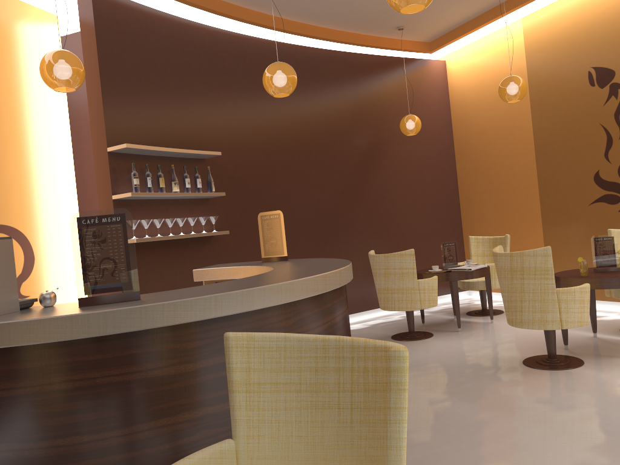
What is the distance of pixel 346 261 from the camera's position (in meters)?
3.57

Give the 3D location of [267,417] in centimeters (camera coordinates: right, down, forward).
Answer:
(-14, 61, 178)

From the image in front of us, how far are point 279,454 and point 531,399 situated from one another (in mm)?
2613

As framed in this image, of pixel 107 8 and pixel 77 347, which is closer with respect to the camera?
pixel 77 347

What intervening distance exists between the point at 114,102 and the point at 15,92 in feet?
2.93

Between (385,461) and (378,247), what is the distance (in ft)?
21.3

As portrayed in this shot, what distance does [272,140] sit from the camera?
6799 millimetres

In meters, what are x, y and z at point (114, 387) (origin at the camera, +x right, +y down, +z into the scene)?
(-0.79, 0.63, 2.17)

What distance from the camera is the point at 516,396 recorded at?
150 inches

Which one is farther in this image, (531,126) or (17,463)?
(531,126)

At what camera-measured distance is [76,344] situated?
2.15 m

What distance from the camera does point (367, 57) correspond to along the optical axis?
785 centimetres

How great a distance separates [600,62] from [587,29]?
17.3 inches

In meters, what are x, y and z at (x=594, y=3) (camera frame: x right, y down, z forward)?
(3.35, -2.69, 6.32)

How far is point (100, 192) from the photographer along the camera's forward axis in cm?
506

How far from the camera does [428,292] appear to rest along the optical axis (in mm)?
5827

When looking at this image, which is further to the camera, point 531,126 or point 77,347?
point 531,126

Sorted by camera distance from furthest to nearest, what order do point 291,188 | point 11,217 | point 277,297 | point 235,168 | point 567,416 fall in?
point 291,188 > point 235,168 > point 11,217 > point 567,416 > point 277,297

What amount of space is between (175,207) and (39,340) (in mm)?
3655

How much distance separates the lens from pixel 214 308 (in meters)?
2.30

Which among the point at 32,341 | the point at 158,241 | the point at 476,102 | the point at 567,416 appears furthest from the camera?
the point at 476,102

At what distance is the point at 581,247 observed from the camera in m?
6.76

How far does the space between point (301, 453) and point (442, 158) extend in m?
7.29
